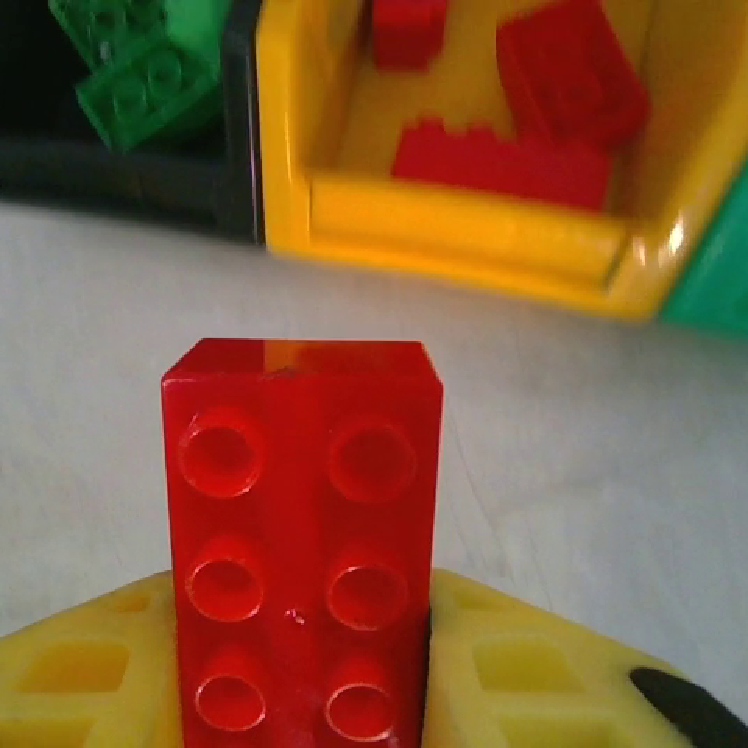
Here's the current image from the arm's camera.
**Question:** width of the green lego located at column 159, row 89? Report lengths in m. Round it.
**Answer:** 0.05

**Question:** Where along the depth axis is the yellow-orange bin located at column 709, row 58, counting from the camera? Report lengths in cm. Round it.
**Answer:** 15

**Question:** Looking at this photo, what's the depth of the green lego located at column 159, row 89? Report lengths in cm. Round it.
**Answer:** 23

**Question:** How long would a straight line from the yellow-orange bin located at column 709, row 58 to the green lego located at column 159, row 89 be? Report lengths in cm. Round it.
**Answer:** 17

